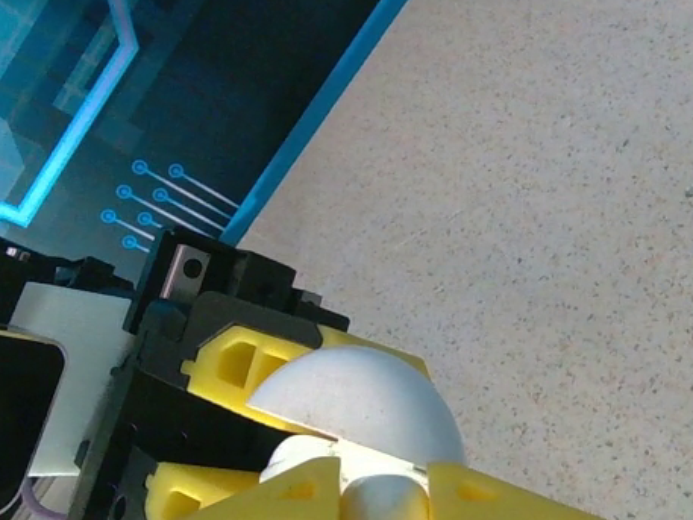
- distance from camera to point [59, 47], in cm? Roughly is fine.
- Roughly 66 centimetres.
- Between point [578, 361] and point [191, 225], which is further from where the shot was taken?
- Point [191, 225].
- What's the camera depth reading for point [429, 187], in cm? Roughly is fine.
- Roughly 52 centimetres.
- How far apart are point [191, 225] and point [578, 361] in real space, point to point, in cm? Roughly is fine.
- Roughly 58 centimetres.
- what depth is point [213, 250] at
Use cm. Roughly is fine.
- Roughly 18 centimetres.
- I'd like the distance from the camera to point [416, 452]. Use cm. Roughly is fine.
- Roughly 9 centimetres.
